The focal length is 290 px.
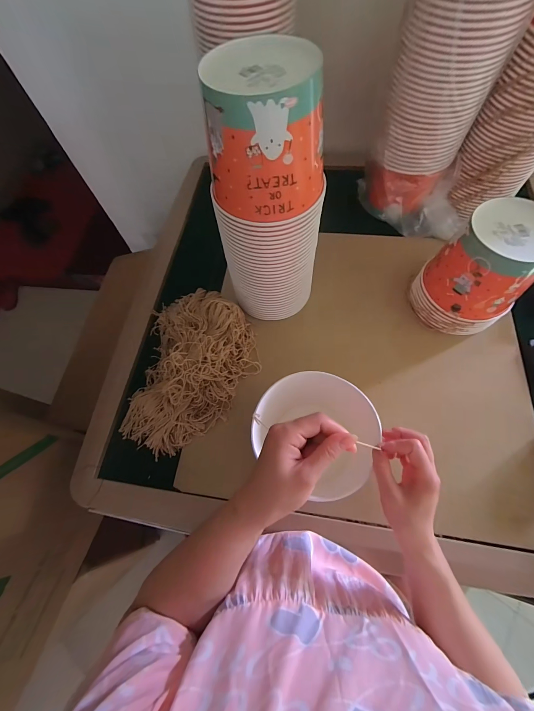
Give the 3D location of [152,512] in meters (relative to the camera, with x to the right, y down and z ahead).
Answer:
(-0.222, 0.306, 0.556)

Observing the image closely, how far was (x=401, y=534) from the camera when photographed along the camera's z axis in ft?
1.060

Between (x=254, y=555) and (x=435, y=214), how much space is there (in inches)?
29.78

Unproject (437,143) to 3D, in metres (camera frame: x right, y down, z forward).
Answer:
(0.308, -0.383, 0.517)

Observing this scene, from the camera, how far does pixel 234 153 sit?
1.046ft

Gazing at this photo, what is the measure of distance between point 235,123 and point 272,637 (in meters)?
0.495

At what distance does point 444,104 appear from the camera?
1.512ft

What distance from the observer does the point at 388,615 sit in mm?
313

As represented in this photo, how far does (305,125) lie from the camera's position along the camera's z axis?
30.9cm

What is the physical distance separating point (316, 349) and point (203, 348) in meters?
0.476

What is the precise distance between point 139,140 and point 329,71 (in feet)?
2.212

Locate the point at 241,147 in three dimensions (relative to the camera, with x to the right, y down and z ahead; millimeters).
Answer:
(-28, -226, 311)

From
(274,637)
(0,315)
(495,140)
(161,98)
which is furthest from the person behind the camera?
(0,315)

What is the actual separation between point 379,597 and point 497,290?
1.523ft

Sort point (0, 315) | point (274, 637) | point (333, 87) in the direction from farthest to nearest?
point (0, 315) → point (333, 87) → point (274, 637)

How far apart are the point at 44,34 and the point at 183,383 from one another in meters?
1.001

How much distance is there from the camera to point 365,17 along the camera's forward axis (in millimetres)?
628

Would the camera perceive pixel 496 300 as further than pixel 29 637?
No

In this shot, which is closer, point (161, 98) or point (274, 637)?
point (274, 637)

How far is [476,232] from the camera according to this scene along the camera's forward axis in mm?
423

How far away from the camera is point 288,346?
2.896 feet

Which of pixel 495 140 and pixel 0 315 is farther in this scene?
pixel 0 315

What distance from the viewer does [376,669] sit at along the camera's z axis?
24.9cm
